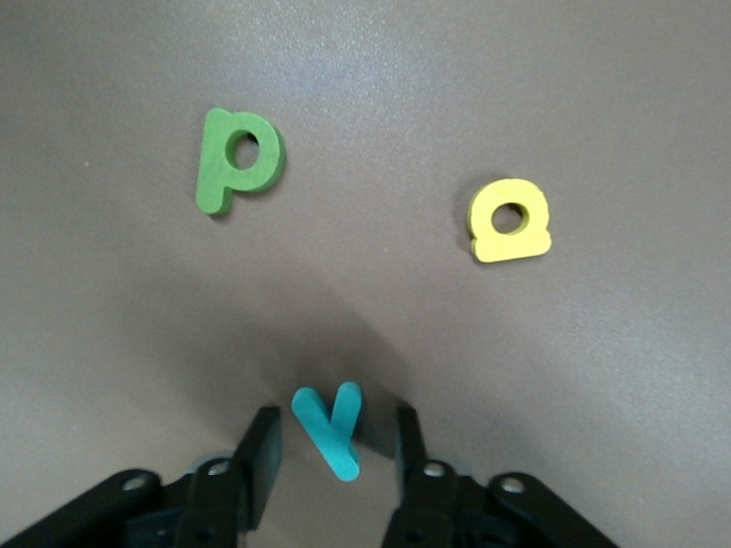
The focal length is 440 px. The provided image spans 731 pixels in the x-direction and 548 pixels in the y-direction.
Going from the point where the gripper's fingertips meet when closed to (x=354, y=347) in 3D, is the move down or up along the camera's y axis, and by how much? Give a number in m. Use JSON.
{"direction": "up", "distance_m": 0.035}

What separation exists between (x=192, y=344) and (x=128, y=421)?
38 millimetres

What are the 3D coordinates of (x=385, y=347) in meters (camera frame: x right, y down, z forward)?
(0.006, 0.025, 0.152)

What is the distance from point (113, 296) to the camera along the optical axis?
150 millimetres

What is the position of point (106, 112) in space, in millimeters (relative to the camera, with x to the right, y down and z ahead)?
(-85, -53, 142)

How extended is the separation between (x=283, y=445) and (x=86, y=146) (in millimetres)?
121

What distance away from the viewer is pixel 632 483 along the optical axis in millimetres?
157

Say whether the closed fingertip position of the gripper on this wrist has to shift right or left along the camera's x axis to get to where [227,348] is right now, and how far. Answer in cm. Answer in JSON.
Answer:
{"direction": "left", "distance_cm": 3.8}

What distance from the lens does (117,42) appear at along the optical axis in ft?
0.457

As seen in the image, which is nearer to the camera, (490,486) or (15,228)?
(490,486)

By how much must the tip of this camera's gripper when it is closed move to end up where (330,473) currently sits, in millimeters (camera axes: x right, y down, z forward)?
(-3, 11, -6)

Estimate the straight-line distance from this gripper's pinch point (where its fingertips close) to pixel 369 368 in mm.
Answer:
32

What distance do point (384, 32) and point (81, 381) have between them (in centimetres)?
15.6

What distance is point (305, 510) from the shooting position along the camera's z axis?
16.0 cm

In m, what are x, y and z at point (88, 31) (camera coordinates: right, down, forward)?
(-0.089, -0.078, 0.139)

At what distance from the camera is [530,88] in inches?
5.51

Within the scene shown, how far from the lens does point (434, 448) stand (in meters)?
0.156

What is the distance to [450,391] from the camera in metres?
0.153

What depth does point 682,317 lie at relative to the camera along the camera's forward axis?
0.490 feet

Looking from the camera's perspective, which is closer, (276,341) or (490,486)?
(490,486)

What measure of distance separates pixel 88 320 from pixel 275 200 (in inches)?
3.05

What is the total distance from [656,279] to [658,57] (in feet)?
0.233

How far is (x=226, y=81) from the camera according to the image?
0.461 ft

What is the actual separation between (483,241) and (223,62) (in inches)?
3.96
